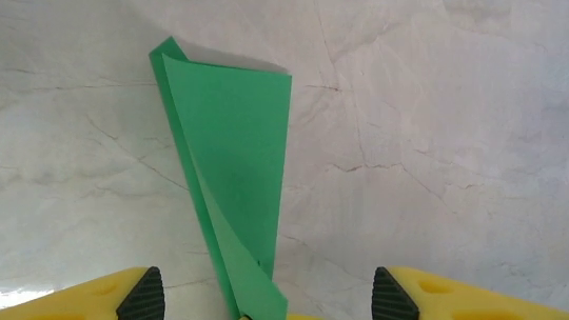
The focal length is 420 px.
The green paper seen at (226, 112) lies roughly 0.124 metres from the fingertips.
